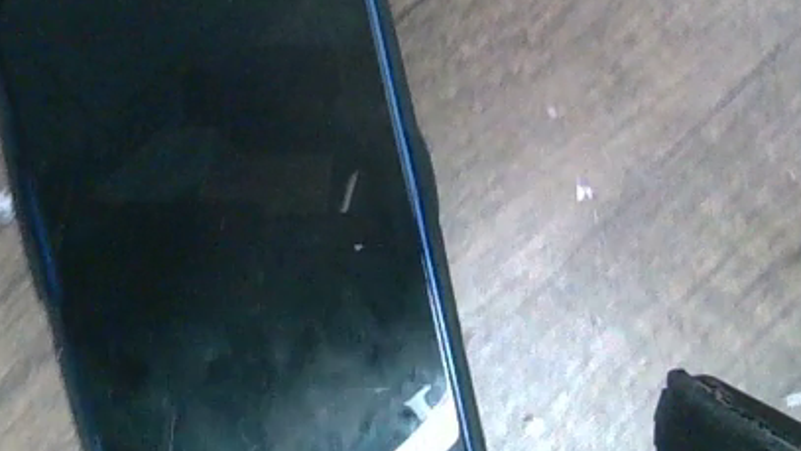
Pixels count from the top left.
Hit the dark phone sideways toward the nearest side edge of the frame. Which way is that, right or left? left
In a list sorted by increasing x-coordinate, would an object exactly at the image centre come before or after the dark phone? after
